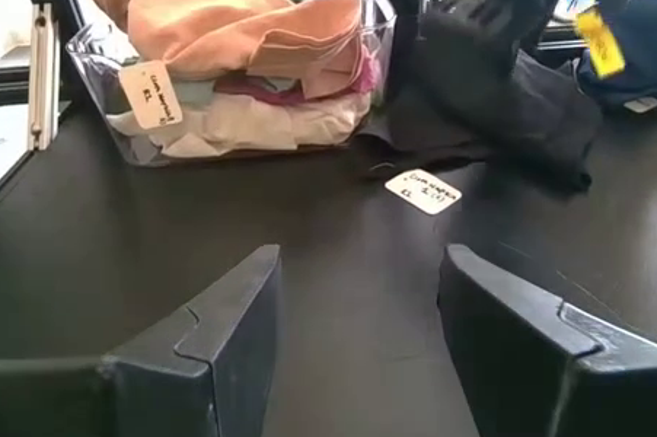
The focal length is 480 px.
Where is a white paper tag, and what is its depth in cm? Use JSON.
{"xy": [423, 190], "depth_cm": 35.7}
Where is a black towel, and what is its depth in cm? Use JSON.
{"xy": [501, 109], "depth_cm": 39.4}
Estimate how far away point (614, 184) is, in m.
0.35
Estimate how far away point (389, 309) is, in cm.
26.9
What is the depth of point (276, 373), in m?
0.24
